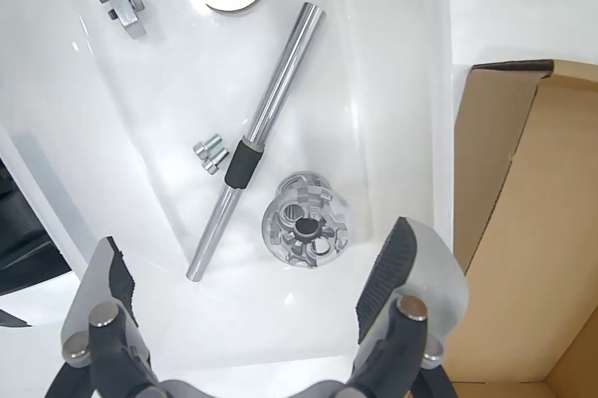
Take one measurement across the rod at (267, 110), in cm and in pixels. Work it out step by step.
True span ≈ 25.0 cm
Endpoints: (191, 279), (315, 5)
Span in pixels = √((315 − 191)² + (279 − 5)²) = 301 px
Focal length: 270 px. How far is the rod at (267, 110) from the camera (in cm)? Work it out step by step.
Depth = focal length × true span ÷ span in pixels = 270 × 25.0 ÷ 301 = 22.4 cm
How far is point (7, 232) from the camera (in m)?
0.571
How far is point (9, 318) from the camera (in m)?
0.686
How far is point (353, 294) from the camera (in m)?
0.273
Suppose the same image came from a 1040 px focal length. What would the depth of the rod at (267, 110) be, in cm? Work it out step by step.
Depth = focal length × true span ÷ span in pixels = 1040 × 25.0 ÷ 301 = 86.4 cm
